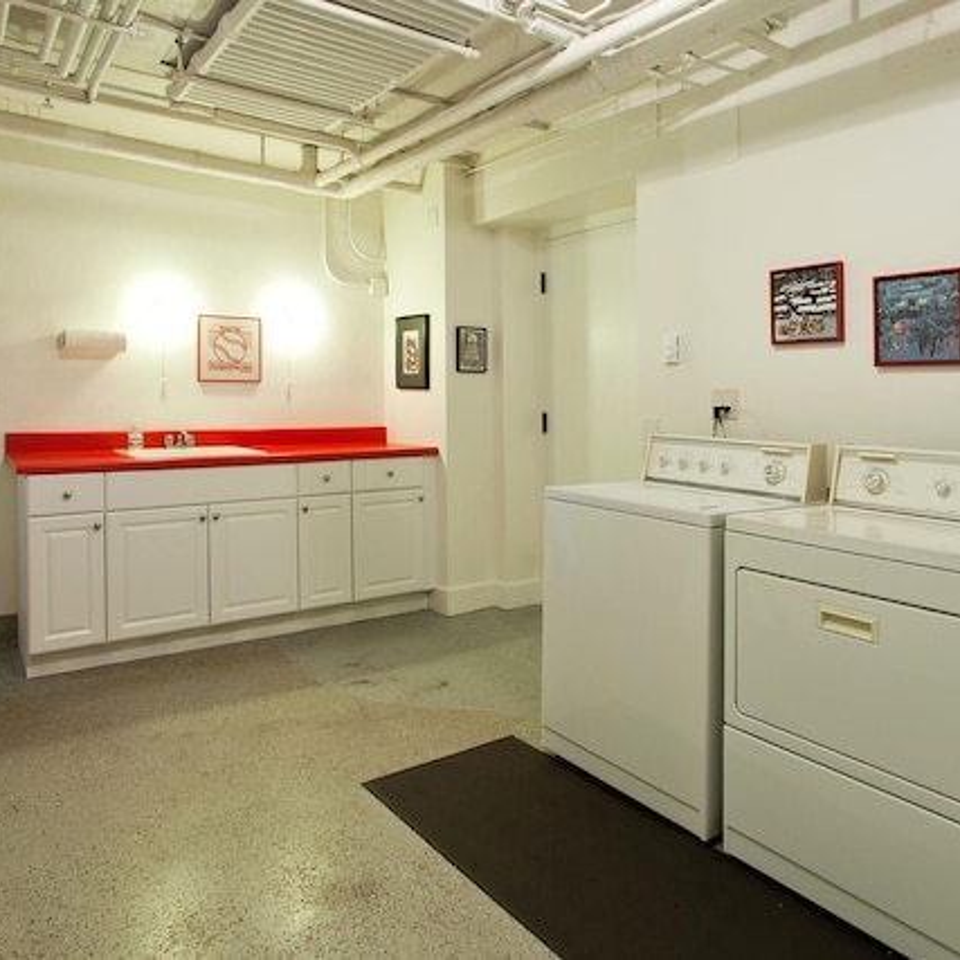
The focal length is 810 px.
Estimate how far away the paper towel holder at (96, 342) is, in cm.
403.1
